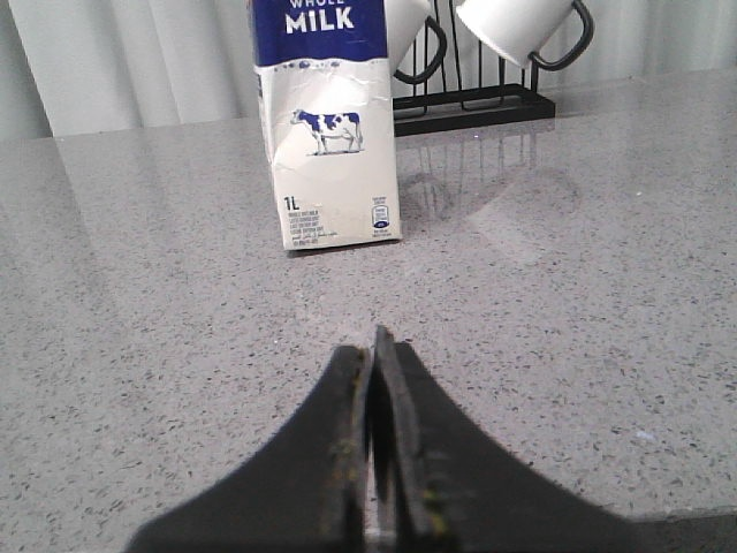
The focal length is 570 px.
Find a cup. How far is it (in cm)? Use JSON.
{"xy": [515, 28], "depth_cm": 52.4}
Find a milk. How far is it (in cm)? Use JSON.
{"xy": [320, 48], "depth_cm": 30.2}
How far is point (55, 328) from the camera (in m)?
0.30
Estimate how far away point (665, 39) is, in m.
0.71
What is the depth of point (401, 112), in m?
0.67
